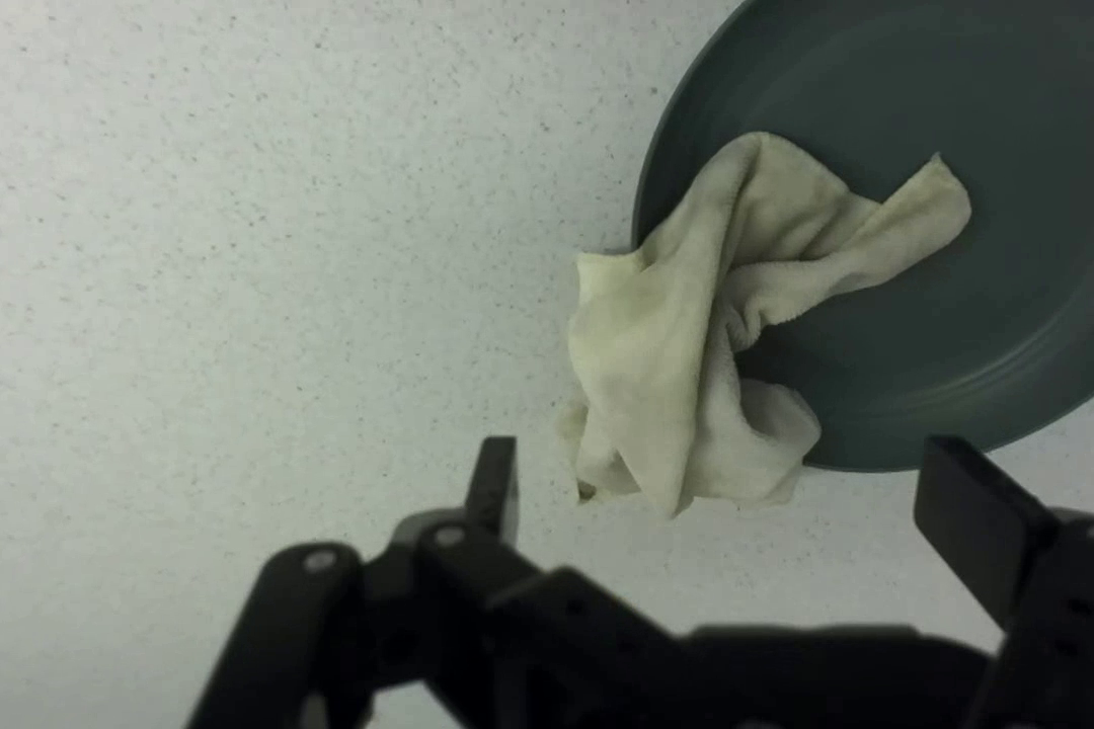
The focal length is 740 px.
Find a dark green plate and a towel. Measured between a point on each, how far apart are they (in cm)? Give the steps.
Dark green plate: pixel (1053, 182), depth ≈ 32.9 cm
Towel: pixel (665, 355), depth ≈ 29.0 cm
Difference across the image ≈ 19.3 cm
Depth difference = 32.9 − 29.0 = 3.9 cm
Distance = √(difference across the image² + depth difference²) = √(19.3² + 3.9²) = 19.7 cm
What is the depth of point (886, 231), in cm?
31.8
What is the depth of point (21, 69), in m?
0.313
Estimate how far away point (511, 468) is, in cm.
14.0
